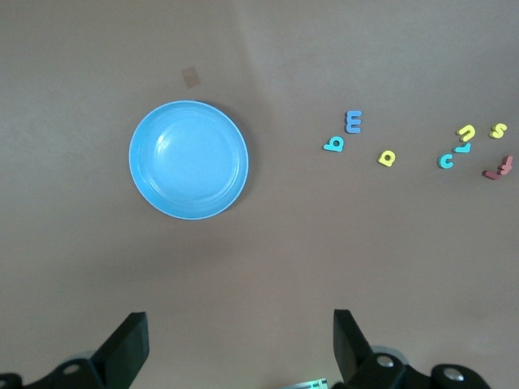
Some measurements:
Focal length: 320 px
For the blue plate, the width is 197 millimetres.
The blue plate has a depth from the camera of 536 millimetres.
